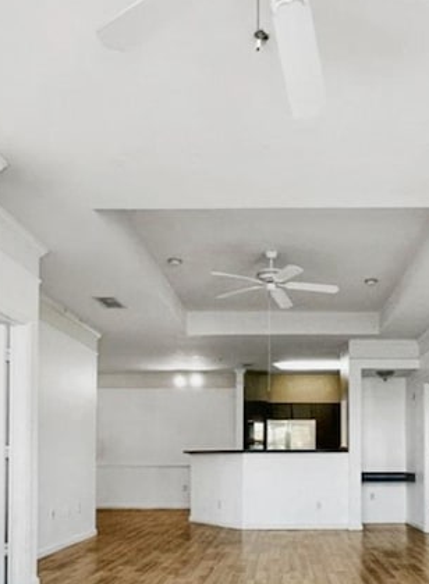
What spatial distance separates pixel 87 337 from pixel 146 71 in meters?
5.82

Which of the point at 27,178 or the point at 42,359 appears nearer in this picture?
the point at 27,178

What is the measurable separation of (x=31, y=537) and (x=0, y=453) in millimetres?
645

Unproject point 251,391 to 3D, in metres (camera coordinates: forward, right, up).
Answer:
(13.10, 0.63, -1.70)

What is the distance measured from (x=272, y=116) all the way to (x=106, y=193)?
1.36 m

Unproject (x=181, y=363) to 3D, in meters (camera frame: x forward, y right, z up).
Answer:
(11.98, -0.50, -1.12)

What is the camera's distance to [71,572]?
240 inches

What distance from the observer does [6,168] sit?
4.36 m

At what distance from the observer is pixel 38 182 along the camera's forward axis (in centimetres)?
456

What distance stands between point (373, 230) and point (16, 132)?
10.1 ft

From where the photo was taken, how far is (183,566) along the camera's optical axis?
21.1 ft

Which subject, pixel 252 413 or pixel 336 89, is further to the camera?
pixel 252 413

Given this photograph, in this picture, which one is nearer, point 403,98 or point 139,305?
point 403,98

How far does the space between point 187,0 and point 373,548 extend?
6.40 m

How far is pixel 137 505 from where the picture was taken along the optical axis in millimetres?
12997

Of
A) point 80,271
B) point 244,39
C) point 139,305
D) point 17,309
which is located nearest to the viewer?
point 244,39

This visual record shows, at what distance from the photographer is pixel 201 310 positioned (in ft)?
30.3

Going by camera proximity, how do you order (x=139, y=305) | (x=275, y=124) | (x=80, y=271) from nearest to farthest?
(x=275, y=124), (x=80, y=271), (x=139, y=305)

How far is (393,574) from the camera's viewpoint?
582cm

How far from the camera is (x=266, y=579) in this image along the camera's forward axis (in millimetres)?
5677

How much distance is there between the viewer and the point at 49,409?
7.12 metres

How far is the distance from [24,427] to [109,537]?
3.92 metres

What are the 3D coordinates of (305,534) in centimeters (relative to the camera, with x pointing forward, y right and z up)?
(862, 104, -278)
